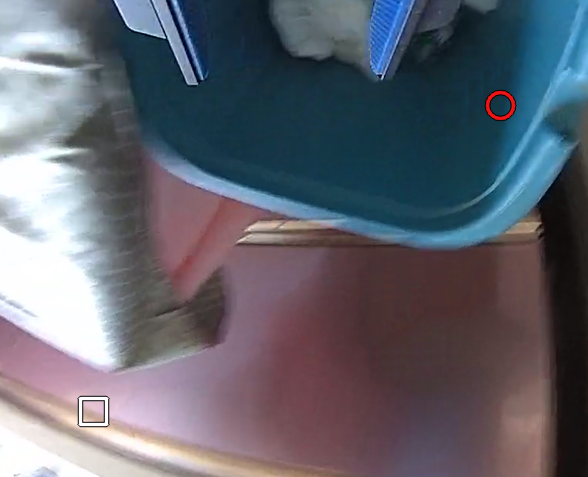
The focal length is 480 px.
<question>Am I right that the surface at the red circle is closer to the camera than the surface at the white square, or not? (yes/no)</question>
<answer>yes</answer>
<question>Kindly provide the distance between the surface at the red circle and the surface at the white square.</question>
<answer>The distance is about 508 mm.</answer>
